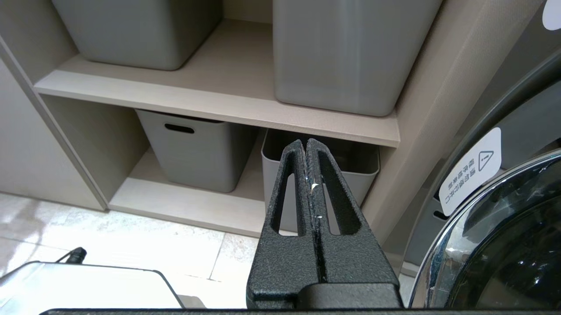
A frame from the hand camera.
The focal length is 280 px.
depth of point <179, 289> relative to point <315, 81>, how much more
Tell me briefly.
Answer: Close to 21.9 cm.
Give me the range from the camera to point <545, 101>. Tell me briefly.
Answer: Close to 20.4 cm.
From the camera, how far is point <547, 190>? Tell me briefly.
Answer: 19.5 cm from the camera.
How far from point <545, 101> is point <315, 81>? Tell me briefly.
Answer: Somewhere around 34.5 cm.
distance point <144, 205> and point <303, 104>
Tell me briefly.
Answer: I get 60.0 cm.
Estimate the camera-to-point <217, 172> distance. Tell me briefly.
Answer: It's 82.1 cm away.
